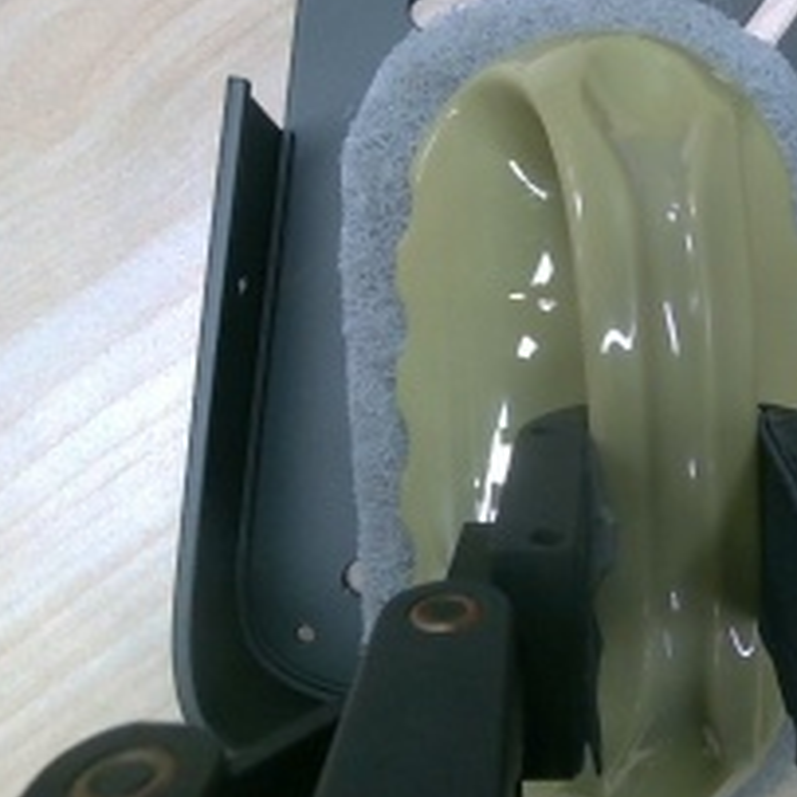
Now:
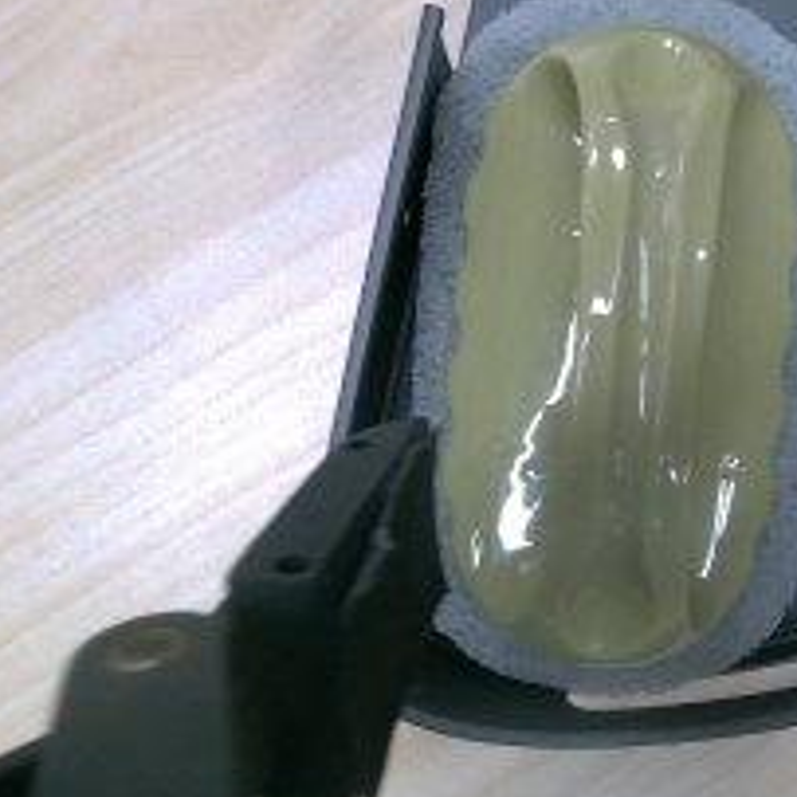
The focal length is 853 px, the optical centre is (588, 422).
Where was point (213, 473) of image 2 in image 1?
[75, 556]
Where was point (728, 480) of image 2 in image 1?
hidden
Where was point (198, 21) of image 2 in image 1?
[0, 91]
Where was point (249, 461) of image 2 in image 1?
[112, 540]
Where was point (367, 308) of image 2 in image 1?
[204, 388]
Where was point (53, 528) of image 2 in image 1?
out of view
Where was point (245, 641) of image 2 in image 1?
on the gripper
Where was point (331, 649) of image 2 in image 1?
on the gripper
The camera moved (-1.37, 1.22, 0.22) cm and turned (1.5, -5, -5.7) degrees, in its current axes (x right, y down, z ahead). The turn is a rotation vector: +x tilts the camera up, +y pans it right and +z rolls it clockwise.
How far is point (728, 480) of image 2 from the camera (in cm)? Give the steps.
Match in image 1: hidden, so can't triangulate
Depth by eye ≈ 15.6 cm
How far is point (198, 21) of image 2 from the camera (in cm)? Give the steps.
Match in image 1: (0, 91)
Lens distortion: small
With the camera's turn undone = (0, 91) rotated by (-1.5, 5, 5.7) degrees = (141, 83)
Parallax in y = 83 - 21 = 62 px
Pixels from centre = 83 - 422 = -339 px
Depth = (focal length · move down - pixels from centre · move ahead) / parallax = (853 · 1.22 - (-339) · 0.22) / 62 = (1040.66 - (-74.58)) / 62 = 1115.24 / 62 = 18.0 cm
